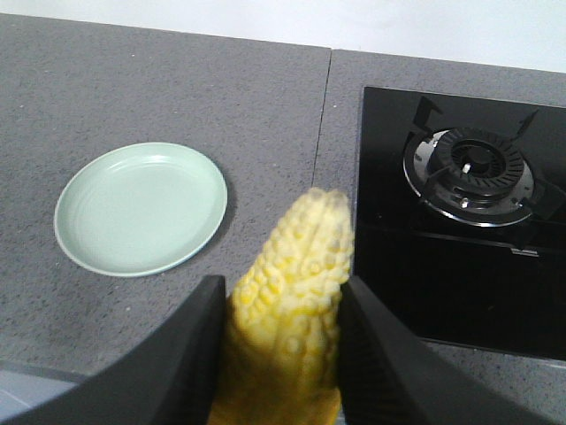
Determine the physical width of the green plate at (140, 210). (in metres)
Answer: The green plate at (140, 210): about 0.20 metres.
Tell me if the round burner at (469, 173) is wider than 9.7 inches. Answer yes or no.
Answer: no
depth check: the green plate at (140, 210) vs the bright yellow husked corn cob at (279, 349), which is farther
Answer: It's the green plate.
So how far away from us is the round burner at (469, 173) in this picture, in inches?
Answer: I'd estimate 22 inches.
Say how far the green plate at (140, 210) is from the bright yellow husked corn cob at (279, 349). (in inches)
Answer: I get 19 inches.
